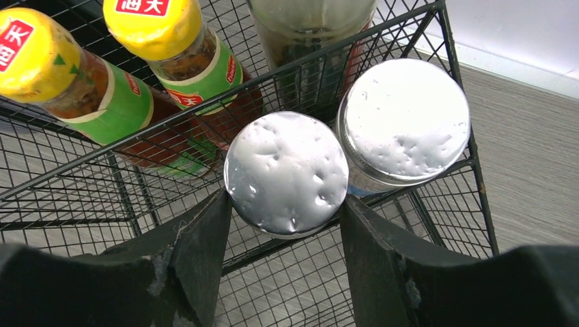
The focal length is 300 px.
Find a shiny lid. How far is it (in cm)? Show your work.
Position in the image: (156, 26)
Edges: (109, 30), (200, 30)
Apparent span = 200 - 109 = 91 px
True span ≈ 3.1 cm
Depth = focal length * true span / apparent span = 300 * 3.1 / 91 = 10.2 cm
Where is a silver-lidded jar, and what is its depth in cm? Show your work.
Position in the image: (286, 165)
Edges: (262, 116), (310, 233)
Apparent span = sqrt((310 - 262)^2 + (233 - 116)^2) = 126 px
True span ≈ 5.2 cm
Depth = focal length * true span / apparent span = 300 * 5.2 / 126 = 12.4 cm
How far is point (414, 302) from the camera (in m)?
0.062
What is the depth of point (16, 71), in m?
0.101
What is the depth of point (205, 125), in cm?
17.7
